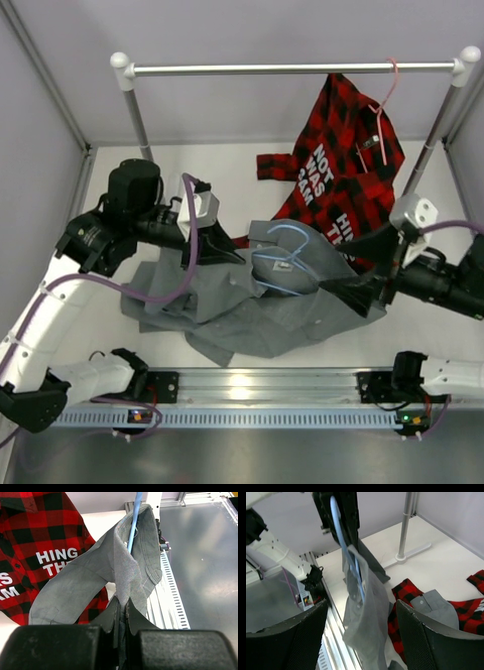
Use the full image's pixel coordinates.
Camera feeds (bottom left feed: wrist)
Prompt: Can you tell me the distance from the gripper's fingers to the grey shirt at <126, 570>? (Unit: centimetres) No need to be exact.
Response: About 3cm.

